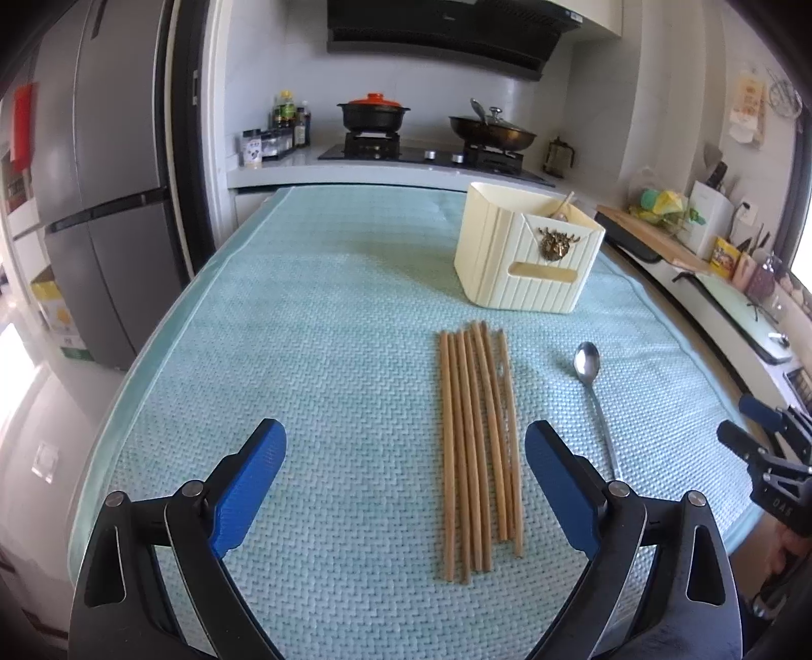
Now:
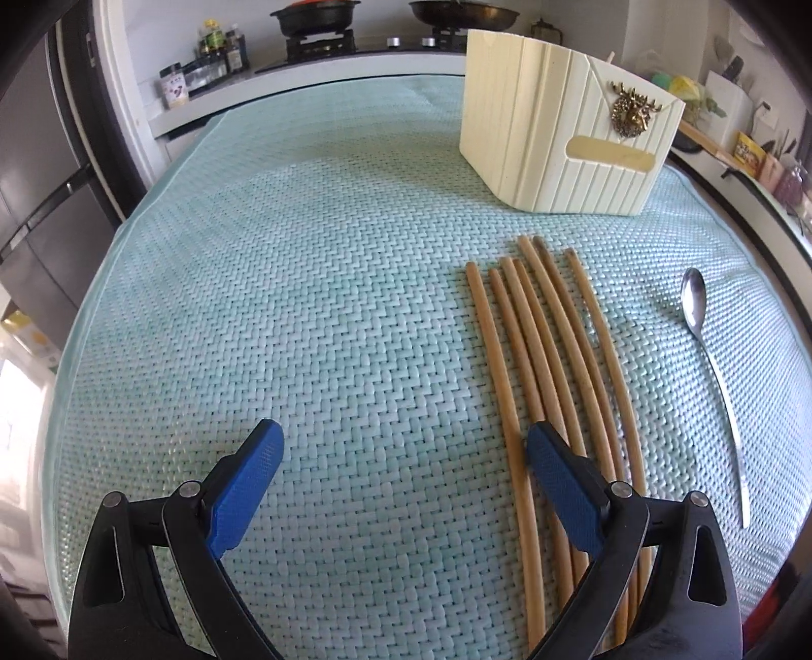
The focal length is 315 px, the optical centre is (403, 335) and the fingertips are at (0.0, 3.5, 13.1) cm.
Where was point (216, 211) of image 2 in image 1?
[294, 272]
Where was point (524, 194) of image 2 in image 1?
[482, 296]
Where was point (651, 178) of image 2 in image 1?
[576, 286]
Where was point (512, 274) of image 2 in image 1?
[461, 339]
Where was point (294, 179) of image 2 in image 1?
[347, 265]
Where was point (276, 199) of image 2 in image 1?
[335, 276]
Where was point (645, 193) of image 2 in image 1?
[572, 297]
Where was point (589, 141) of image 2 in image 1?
[524, 265]
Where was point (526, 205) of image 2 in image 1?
[482, 303]
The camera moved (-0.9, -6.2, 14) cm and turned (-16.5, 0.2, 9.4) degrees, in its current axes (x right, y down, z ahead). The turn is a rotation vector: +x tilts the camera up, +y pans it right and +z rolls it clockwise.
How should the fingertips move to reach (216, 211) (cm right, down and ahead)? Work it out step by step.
Same point in image 1: (294, 272)
Lens distortion: too large to triangulate
Depth by eye: about 21.5 cm
Right of the camera: about -15.7 cm
Down from the camera: about -10.4 cm
Offset = (right, down, depth) - fingertips = (-15.7, -10.4, 21.5) - (0.0, 3.5, 13.1) = (-15.7, -13.9, 8.4) cm
Would the fingertips close on that exact spot? no
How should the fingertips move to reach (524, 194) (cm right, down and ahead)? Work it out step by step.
Same point in image 1: (482, 296)
Lens distortion: too large to triangulate
Depth by eye: about 18.9 cm
Right of the camera: about 8.3 cm
Down from the camera: about -9.7 cm
Offset = (right, down, depth) - fingertips = (8.3, -9.7, 18.9) - (0.0, 3.5, 13.1) = (8.3, -13.2, 5.8) cm
Would the fingertips close on that exact spot? no
